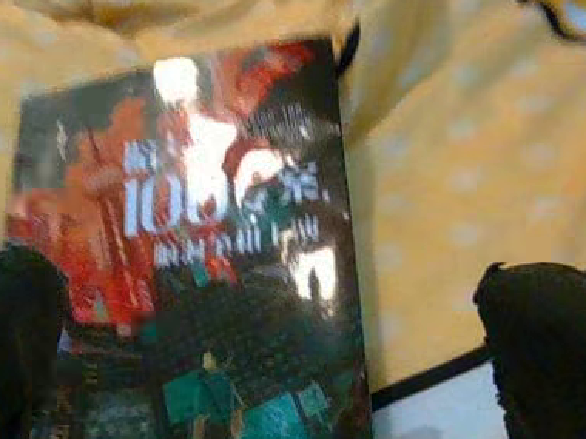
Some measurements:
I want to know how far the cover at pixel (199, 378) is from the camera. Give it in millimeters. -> 203 millimeters
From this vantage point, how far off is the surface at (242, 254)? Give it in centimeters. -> 22.0 centimeters
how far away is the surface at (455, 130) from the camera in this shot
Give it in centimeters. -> 24.5 centimeters
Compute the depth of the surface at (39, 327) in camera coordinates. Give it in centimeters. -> 8.5 centimeters
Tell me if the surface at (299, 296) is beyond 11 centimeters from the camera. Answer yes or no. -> yes
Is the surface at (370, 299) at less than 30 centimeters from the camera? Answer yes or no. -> yes
